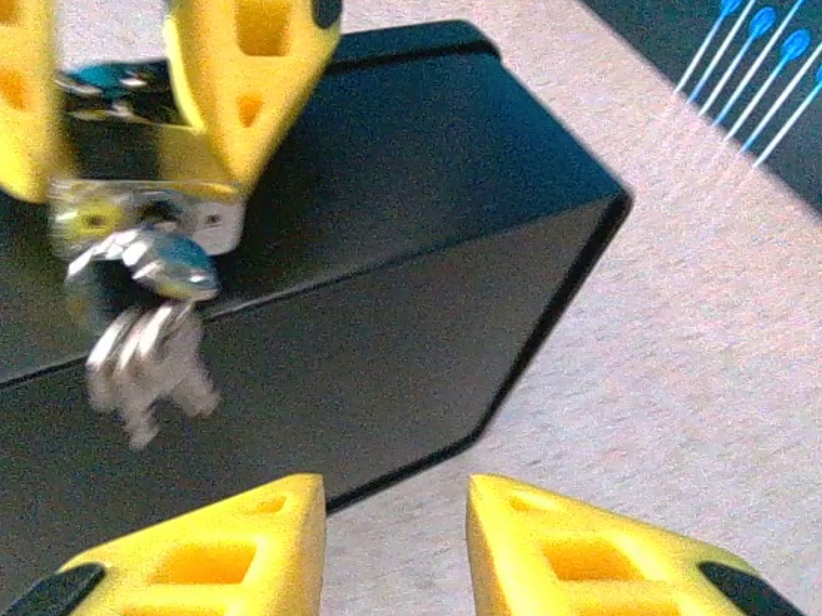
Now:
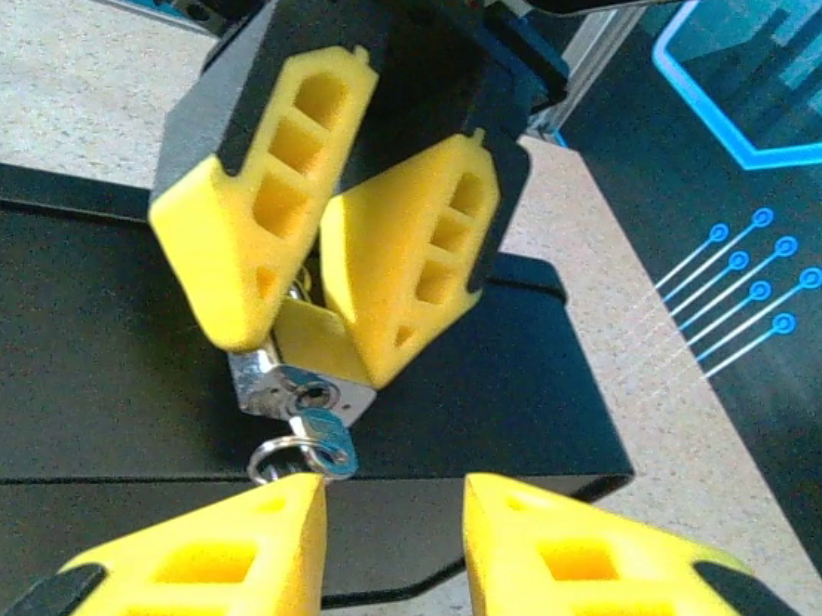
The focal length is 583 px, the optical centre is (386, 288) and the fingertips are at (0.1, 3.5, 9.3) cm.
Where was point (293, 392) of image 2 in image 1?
[123, 217]
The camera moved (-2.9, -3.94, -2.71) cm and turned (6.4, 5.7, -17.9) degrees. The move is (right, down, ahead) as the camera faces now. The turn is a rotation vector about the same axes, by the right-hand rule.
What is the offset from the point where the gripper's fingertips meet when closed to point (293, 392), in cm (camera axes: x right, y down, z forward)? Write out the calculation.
Same point in image 1: (123, 217)
Lens distortion: small
Corrected for the turn = (123, 217) rotated by (-6.4, -5.7, 17.9) degrees = (82, 191)
Parallax in x = 82 - 293 = -211 px
Pixels from centre = 82 - 386 = -304 px
Depth = (focal length * move right - pixels from centre * move ahead) / parallax = (583 * (-2.9) - (-304) * (-2.71)) / (-211) = (-1690.7 - 823.84) / (-211) = -2514.54 / (-211) = 11.9 cm
Right of the camera = (x - centre x) * depth / focal length = (293 - 386) * 11.9 / 583 = -1.9 cm
Down from the camera = (y - centre y) * depth / focal length = (392 - 288) * 11.9 / 583 = 2.1 cm
From the fingertips = (right, down, depth) - fingertips = (-1.9, 2.1, 11.9) - (0.1, 3.5, 9.3) = (-2.0, -1.4, 2.6) cm
Between the fingers? no
